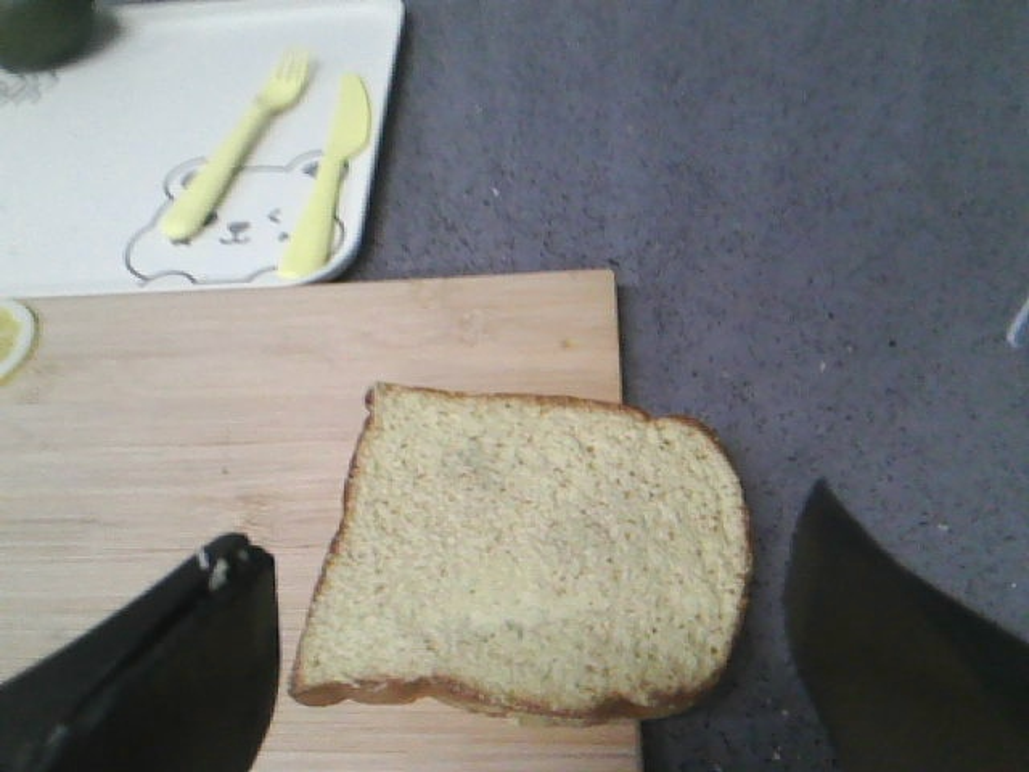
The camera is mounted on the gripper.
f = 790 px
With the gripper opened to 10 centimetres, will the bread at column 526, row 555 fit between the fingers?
no
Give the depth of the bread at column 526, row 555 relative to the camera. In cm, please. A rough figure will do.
27 centimetres
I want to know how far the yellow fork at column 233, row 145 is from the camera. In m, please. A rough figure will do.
0.44 metres
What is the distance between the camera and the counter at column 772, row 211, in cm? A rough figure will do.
39 centimetres
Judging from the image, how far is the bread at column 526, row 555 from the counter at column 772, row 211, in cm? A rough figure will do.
22 centimetres
